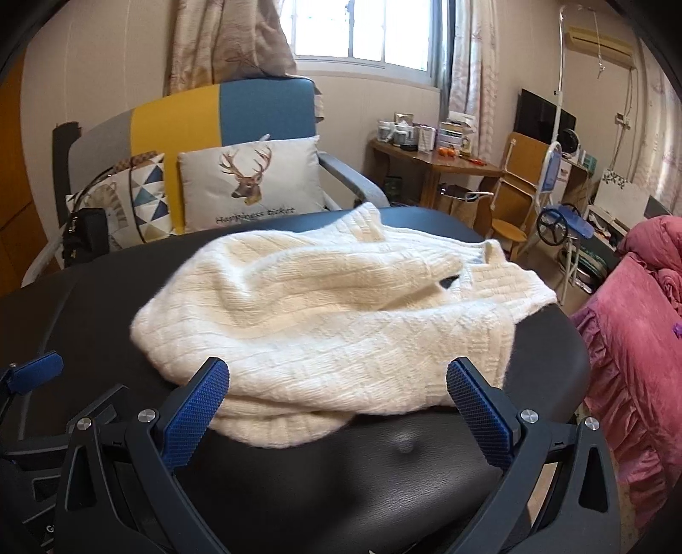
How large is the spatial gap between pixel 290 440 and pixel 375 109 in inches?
57.89

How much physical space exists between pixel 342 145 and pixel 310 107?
0.40m

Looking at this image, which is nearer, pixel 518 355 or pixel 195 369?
pixel 195 369

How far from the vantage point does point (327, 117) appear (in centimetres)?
113.4

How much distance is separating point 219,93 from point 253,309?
99.7cm

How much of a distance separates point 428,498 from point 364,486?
56 millimetres

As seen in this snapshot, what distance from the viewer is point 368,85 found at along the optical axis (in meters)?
1.08

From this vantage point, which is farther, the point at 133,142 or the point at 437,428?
the point at 133,142

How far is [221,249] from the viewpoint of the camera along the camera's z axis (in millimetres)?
264

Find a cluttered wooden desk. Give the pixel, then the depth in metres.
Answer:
[431,162], 0.926 metres

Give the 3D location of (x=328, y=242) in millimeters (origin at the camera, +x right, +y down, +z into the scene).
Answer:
(-8, -56, 338)

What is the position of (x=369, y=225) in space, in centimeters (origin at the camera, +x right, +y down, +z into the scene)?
(5.3, -9.4, 40.0)

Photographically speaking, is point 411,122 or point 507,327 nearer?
point 507,327

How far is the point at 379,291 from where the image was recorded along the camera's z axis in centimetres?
26.0

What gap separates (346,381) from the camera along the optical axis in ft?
0.61

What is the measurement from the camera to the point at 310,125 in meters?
0.91

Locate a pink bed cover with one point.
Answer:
[640,341]

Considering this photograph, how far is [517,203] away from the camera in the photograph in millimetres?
1576

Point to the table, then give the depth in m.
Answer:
[383, 481], 0.168 m

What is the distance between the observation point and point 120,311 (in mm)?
307
